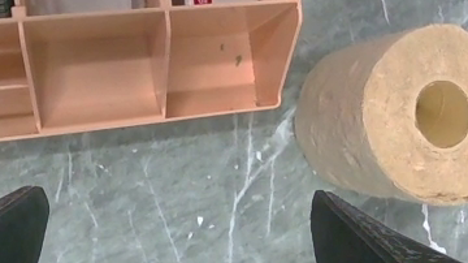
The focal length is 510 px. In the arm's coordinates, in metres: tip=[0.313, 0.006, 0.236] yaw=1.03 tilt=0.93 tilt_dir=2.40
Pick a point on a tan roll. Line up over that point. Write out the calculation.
Tan roll: at (407, 115)
Where the gripper would land: (125, 178)
Gap right in the picture ≈ 0.158 m
Gap up in the picture ≈ 0.040 m
Picture right, in the arm's axes = (cos(yaw), sin(yaw)) = (cos(1.03), sin(1.03)) = (0.515, 0.857)
Picture up, in the arm's axes = (-sin(yaw), cos(yaw)) = (-0.857, 0.515)
Move = gap right × picture right + gap up × picture up = 0.158 × (0.515, 0.857) + 0.040 × (-0.857, 0.515) = (0.047, 0.156) m
Target = tip + move = (0.313, 0.006) + (0.047, 0.156) = (0.360, 0.162) m
Distance to move = √(0.047² + 0.156²) = 0.163 m
Lined up already (within 0.02 m)? 0.163 ≥ 0.02, so no
